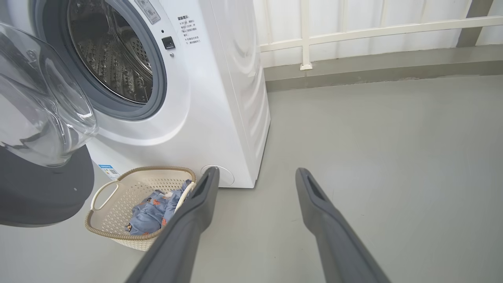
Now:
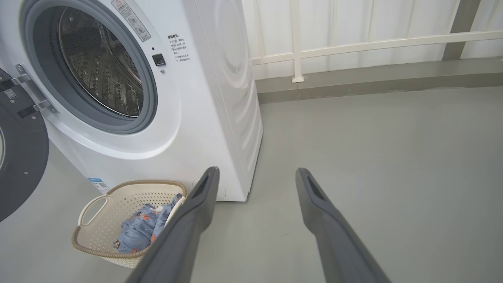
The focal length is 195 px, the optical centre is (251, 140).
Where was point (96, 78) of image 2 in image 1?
[104, 65]
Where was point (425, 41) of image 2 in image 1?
[439, 26]
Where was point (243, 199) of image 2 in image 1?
[251, 185]
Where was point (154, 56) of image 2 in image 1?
[163, 39]
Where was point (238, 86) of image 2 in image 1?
[246, 71]
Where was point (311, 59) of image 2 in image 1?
[320, 45]
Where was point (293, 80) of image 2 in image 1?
[301, 67]
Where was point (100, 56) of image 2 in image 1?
[108, 42]
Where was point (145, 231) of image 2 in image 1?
[156, 215]
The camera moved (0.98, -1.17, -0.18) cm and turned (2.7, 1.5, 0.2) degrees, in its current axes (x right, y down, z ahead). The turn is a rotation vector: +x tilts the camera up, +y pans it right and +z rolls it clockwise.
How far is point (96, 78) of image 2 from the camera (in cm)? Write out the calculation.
Same point in image 1: (104, 65)
Lens distortion: small
With the camera's turn undone = (104, 65) rotated by (-2.7, -1.5, -0.2) degrees = (98, 74)
Shift in y = 74 − 78 = -4 px, too small to triangulate
Depth by eye ≈ 58.0 cm
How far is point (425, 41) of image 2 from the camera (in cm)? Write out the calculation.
Same point in image 1: (439, 26)
Lens distortion: too large to triangulate
Depth by eye ≈ 95.7 cm
